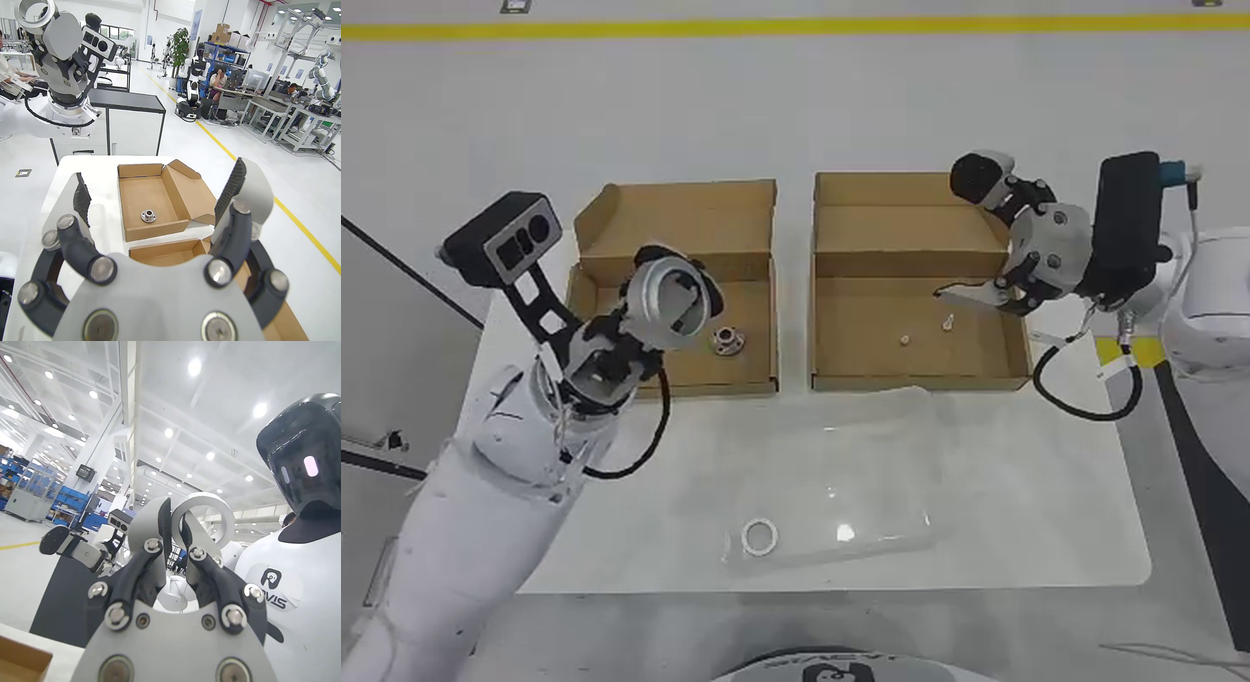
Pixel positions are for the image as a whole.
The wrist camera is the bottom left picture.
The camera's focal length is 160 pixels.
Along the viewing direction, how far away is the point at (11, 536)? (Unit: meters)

3.197 meters

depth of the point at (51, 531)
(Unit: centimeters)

27.8 centimeters

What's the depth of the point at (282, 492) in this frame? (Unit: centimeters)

33.0 centimeters

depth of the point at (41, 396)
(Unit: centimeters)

550.8 centimeters

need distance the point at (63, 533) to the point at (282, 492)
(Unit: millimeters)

466 millimeters

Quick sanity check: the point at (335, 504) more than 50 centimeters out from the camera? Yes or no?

No

